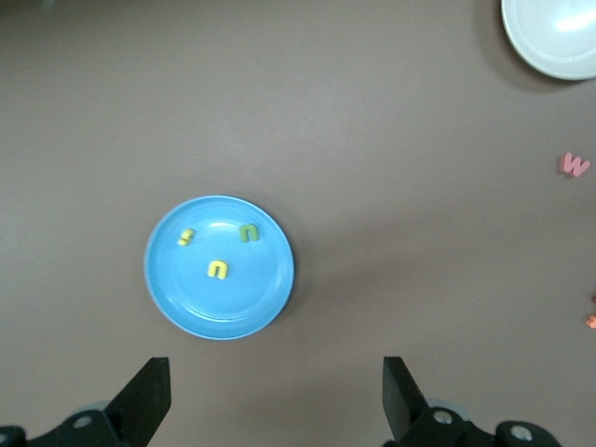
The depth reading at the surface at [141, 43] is 464 mm.
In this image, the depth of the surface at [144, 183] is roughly 488 mm.
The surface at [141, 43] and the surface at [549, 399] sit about 760 mm from each other.
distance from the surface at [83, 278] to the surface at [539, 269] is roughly 644 mm
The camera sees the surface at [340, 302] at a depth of 510 mm.
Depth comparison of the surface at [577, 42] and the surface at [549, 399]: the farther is the surface at [549, 399].
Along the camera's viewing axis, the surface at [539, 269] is 504 mm out.
